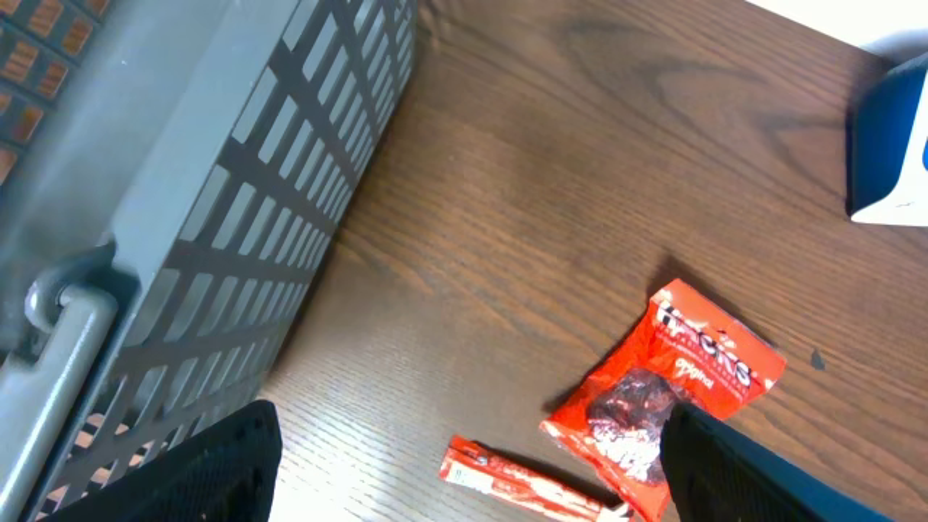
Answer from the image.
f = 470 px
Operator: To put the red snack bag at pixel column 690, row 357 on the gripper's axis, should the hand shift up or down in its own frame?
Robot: down
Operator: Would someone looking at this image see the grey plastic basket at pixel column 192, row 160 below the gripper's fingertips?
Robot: no
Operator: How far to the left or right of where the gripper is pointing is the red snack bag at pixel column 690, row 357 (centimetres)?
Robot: right 16 centimetres
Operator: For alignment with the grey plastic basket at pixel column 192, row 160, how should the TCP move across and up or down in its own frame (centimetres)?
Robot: left 7 centimetres and up 4 centimetres
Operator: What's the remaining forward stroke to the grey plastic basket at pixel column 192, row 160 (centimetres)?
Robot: 5 centimetres
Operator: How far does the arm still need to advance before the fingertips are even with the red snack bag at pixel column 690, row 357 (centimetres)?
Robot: 21 centimetres
